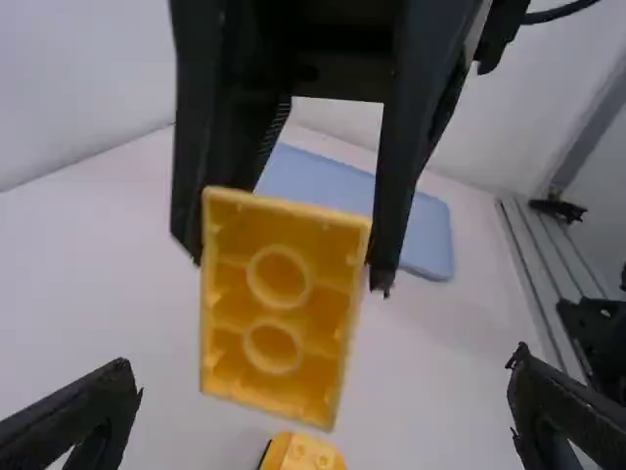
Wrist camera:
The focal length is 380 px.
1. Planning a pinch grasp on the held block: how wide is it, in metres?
0.033 m, roughly.
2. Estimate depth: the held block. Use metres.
0.079 m.
